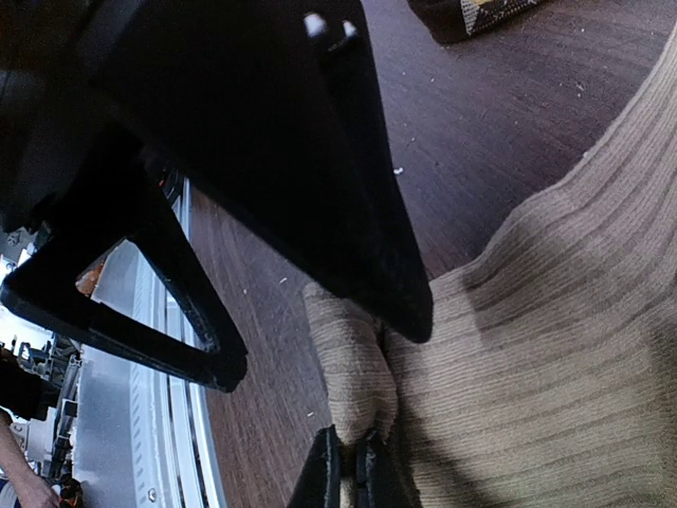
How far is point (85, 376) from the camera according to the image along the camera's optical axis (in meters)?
0.507

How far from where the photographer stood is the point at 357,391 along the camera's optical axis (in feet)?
0.282

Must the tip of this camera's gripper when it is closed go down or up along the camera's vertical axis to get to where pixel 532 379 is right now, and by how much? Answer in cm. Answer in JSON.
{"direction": "up", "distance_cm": 2.5}

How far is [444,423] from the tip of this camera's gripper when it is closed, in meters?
0.028

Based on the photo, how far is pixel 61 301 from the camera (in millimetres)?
72

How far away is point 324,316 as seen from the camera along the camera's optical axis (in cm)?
9.9

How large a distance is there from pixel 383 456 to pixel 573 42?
0.477 feet

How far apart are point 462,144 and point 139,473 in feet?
0.983

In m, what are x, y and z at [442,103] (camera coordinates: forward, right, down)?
(0.133, 0.040, -0.060)

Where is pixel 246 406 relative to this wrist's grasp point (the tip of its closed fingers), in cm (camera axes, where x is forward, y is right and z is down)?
(5.7, -4.6, 1.6)

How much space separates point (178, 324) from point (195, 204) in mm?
122

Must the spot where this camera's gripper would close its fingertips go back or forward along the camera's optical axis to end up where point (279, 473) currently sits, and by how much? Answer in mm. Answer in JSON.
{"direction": "forward", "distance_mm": 28}

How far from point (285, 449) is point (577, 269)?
118mm

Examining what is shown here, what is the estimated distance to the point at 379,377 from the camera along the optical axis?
89mm

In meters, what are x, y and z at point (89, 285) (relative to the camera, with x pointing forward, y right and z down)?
(0.696, -0.598, 0.078)

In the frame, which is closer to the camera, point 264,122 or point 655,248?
point 264,122

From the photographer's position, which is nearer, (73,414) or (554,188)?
(554,188)

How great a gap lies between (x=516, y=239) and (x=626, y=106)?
0.056 m

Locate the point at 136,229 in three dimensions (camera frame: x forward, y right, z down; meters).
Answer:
(0.102, -0.066, -0.007)

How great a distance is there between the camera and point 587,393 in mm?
62

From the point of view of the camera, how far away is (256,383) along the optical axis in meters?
0.151

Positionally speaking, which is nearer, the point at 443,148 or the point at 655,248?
the point at 655,248

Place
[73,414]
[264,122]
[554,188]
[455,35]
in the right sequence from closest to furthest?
[264,122]
[554,188]
[455,35]
[73,414]

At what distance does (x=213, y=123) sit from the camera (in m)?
0.034

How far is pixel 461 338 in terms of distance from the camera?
9.1 centimetres

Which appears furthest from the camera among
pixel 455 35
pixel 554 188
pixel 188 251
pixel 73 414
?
pixel 73 414

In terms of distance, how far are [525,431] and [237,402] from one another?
0.131 meters
